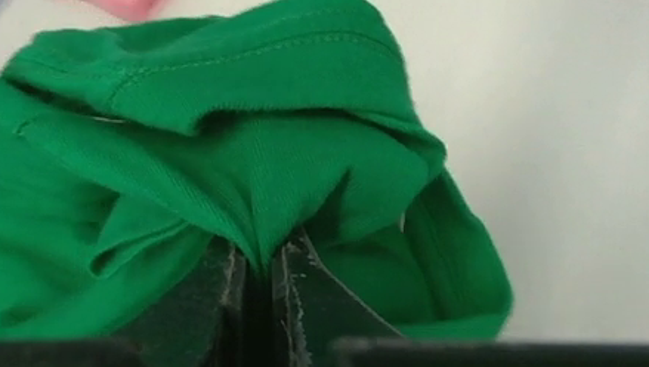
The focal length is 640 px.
Tell me how far into the scene the green shirt near (253,125) sits, measured from the camera. Around 0.140 m.
Tell me how far into the scene the spot at pixel (643,181) sits, measured from the camera. Around 0.522 m.
Tell me how far into the scene the spot at pixel (305,338) sits, measured from the camera. Around 0.077 m.
Tell me how far into the scene the spot at pixel (389,199) sits, measured from the camera. Around 0.149 m.
